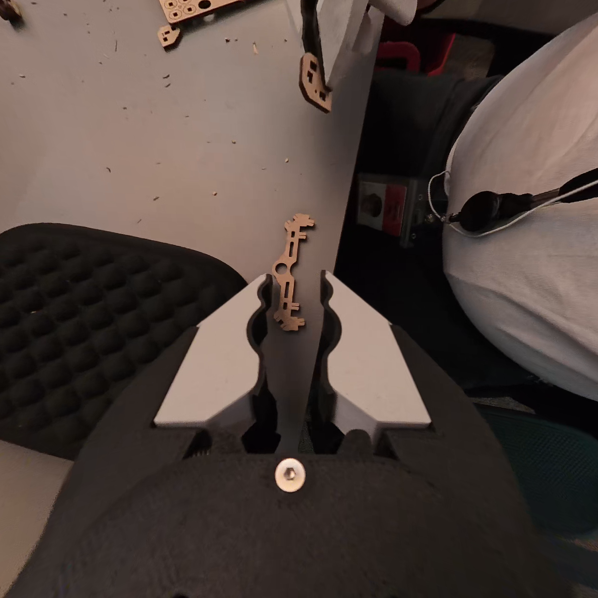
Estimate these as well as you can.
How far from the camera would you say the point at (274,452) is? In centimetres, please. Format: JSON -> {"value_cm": 14.2}
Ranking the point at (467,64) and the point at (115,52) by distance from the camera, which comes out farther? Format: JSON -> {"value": "point at (467,64)"}
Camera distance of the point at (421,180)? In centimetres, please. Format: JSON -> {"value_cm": 27.2}
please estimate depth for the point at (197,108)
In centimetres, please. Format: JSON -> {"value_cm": 19.0}
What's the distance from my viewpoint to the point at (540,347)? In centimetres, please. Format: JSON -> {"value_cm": 20.7}
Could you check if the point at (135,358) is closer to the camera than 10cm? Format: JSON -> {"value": false}
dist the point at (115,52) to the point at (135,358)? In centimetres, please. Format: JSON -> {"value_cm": 24.7}
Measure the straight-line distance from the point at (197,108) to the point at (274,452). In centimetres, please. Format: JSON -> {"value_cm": 24.1}
